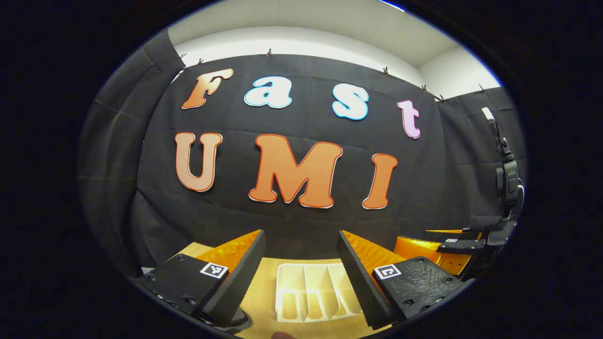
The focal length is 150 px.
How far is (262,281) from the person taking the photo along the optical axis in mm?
453

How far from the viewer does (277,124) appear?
1.998ft

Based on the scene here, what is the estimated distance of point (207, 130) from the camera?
593mm

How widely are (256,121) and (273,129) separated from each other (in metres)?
0.093

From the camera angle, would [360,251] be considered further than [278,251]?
No

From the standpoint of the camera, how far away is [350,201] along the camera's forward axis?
0.647 meters

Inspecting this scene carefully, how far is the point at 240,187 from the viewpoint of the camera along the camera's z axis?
0.604 metres

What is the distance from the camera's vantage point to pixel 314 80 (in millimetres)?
625

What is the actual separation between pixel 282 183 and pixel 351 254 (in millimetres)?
523

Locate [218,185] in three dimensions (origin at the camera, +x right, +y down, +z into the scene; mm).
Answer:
(-364, 68, 599)

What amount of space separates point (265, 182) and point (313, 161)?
22.2cm

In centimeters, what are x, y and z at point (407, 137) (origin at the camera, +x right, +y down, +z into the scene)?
(59.4, -22.2, 66.4)

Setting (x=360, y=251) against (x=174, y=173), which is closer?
(x=360, y=251)

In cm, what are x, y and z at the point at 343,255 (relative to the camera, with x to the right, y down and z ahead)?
(3.9, 8.7, 11.4)

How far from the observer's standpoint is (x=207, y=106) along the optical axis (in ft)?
1.953

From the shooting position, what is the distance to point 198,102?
0.596 metres

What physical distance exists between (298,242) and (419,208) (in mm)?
755

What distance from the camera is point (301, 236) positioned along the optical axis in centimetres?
64.9

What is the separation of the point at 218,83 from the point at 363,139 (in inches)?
33.03

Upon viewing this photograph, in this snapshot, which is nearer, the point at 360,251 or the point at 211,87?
the point at 360,251

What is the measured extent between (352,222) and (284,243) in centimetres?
34.4
